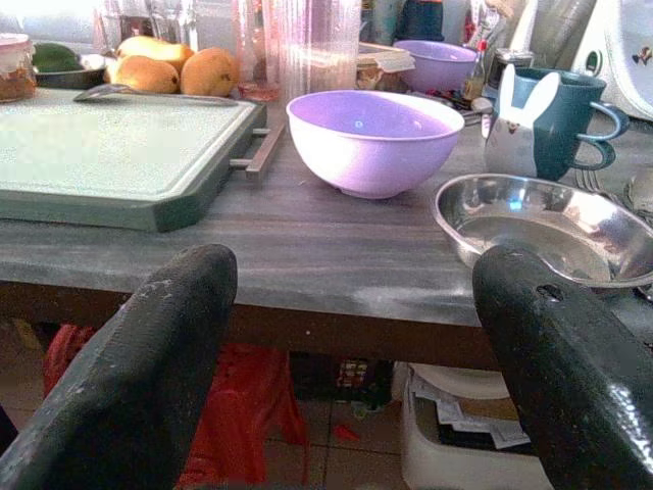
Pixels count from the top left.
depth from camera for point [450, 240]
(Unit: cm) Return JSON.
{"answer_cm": 24.7}
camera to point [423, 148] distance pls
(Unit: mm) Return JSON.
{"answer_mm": 287}
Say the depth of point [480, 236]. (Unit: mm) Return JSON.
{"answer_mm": 289}
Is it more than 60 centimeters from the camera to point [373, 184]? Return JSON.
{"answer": false}
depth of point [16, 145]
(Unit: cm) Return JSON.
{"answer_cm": 34.6}
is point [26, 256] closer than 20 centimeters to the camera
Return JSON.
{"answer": false}
